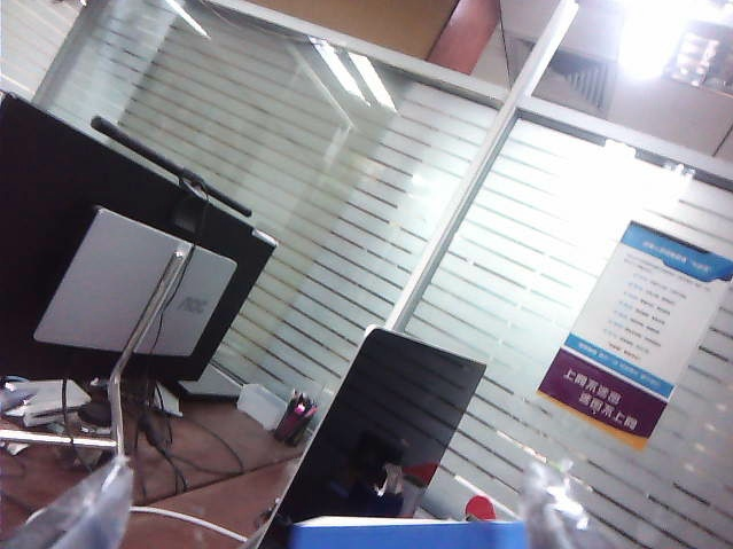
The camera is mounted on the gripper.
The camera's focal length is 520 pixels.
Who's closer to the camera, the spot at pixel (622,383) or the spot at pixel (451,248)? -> the spot at pixel (622,383)
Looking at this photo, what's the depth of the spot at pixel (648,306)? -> 1.44 meters
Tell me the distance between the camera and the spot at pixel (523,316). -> 1.56 meters
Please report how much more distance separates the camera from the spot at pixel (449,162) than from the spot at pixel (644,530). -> 0.40 meters
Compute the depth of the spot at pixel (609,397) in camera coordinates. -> 1.43 meters
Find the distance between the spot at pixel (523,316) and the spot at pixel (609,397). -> 0.32 meters
